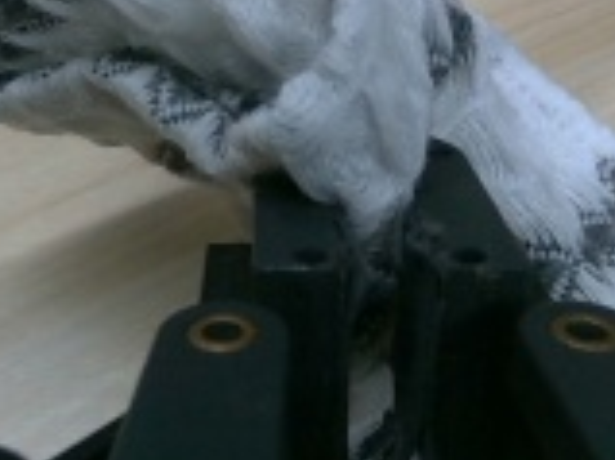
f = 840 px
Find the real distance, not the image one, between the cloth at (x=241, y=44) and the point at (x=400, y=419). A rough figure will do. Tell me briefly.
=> Best guess: 44 millimetres.
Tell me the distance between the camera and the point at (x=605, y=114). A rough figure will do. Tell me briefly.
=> Around 173 millimetres.
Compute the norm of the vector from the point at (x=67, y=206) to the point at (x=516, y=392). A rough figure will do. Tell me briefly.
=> 99 millimetres
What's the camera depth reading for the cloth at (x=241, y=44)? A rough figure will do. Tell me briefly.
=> About 90 millimetres.
